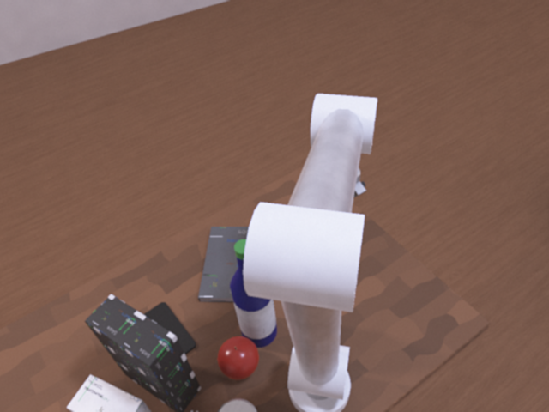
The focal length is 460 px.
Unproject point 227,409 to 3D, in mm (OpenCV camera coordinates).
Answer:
(-79, 345, 787)

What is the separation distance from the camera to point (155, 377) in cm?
75.9

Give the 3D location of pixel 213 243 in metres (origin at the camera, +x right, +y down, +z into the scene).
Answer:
(-0.151, 0.092, 1.148)

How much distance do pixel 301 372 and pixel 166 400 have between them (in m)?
0.268

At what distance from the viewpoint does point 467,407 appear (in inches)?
65.59

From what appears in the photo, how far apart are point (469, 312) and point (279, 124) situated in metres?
2.017

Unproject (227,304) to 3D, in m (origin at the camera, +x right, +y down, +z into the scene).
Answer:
(-0.105, 0.222, 1.050)

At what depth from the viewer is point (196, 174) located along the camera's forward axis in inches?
101.61

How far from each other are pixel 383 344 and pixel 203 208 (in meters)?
1.588

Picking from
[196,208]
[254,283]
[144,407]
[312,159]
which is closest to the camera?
[254,283]

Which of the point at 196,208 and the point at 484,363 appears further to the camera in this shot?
the point at 196,208

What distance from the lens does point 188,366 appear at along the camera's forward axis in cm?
84.0

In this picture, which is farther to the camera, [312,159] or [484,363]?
[484,363]

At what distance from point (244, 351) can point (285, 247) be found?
0.558 meters

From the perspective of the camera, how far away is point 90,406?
2.773ft

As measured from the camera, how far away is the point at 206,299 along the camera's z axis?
105.2cm

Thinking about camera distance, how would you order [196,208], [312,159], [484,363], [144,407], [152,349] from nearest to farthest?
[312,159] → [152,349] → [144,407] → [484,363] → [196,208]

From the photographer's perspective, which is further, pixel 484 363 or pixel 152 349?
pixel 484 363

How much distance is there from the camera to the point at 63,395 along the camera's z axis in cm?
93.6

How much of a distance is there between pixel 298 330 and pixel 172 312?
0.569m

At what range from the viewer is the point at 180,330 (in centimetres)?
100.6

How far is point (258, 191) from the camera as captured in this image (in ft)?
4.199

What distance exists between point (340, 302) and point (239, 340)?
55.8 centimetres
